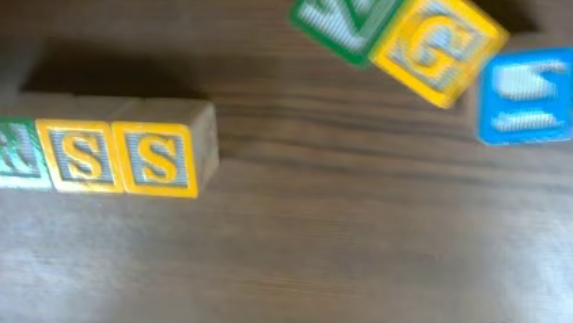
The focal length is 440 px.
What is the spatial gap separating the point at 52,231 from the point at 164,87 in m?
0.11

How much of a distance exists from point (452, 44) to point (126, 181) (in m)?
0.13

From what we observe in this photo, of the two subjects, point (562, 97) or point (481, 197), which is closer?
point (562, 97)

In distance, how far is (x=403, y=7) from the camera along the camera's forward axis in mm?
138

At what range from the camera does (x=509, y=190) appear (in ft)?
0.62

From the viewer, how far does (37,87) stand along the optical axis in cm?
20.2

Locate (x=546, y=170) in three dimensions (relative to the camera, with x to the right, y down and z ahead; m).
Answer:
(0.112, 0.004, 0.183)

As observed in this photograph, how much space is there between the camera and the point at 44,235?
23.9 centimetres

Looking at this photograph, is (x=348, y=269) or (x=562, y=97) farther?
(x=348, y=269)

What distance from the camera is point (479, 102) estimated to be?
147 millimetres

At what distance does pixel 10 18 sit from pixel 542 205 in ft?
0.79

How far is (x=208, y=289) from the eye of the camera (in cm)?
23.9

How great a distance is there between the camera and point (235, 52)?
182mm

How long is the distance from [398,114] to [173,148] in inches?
3.60

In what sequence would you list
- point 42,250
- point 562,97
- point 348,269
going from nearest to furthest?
1. point 562,97
2. point 348,269
3. point 42,250

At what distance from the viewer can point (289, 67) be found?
181mm

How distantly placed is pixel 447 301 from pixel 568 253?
6.3cm

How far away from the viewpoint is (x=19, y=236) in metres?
0.24

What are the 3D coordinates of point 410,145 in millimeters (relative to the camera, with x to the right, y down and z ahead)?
(54, -7, 188)

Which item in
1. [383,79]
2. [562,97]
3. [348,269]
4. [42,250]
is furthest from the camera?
[42,250]

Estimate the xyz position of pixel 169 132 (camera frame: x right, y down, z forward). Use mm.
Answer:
(-43, -11, 168)

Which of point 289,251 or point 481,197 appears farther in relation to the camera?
point 289,251

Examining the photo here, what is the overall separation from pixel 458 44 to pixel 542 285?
14.0 cm
